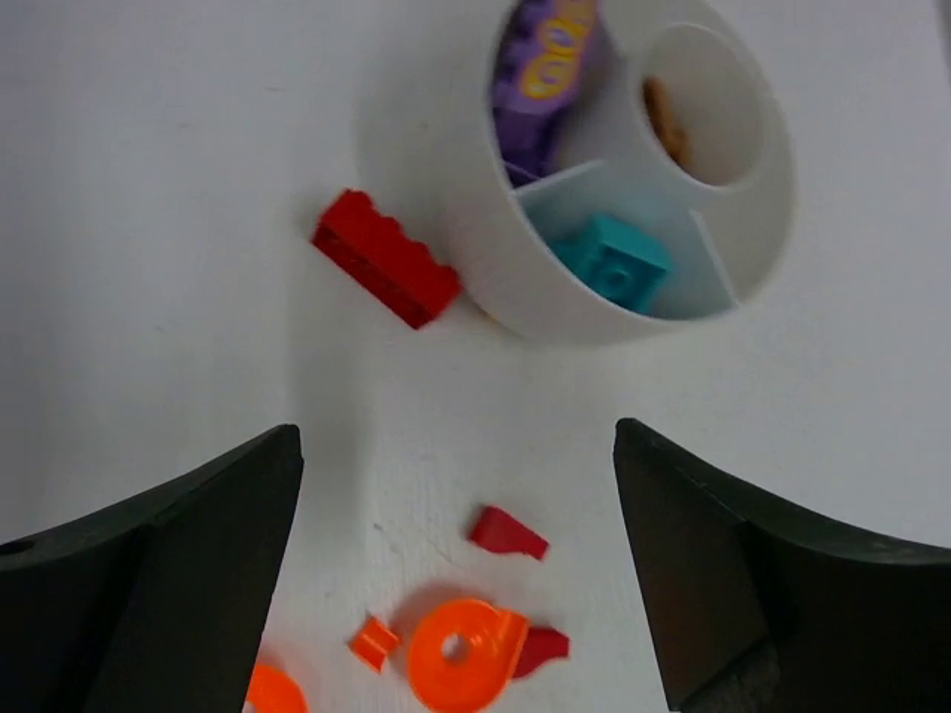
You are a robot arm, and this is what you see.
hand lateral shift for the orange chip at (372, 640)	Left: 1.6 in.
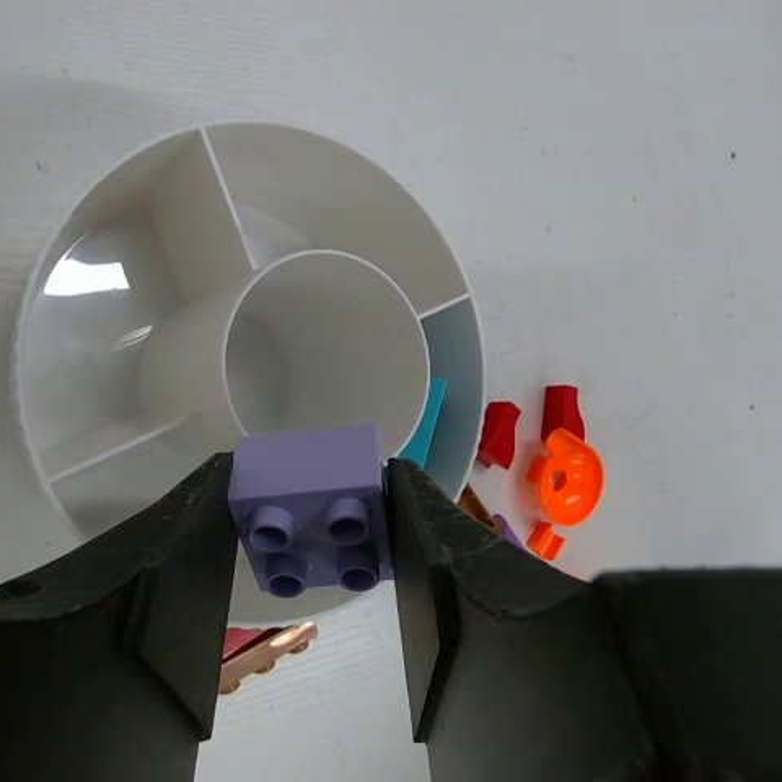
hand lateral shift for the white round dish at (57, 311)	Left: 3.8 in.
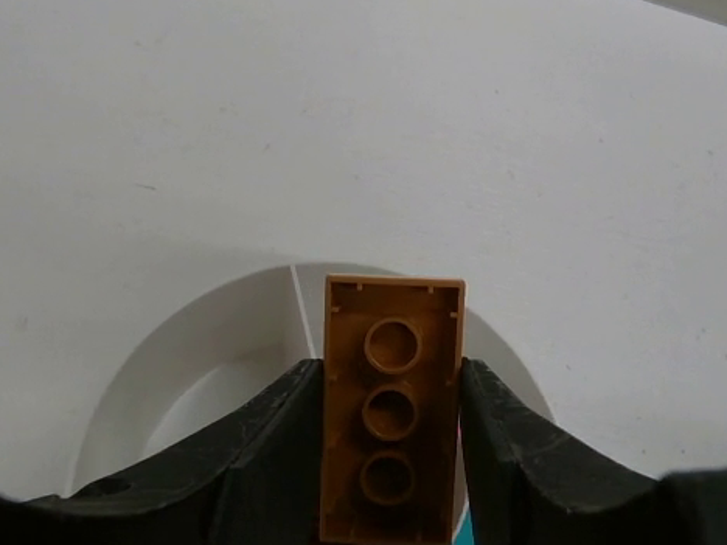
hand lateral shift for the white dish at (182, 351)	Left: 2.8 in.
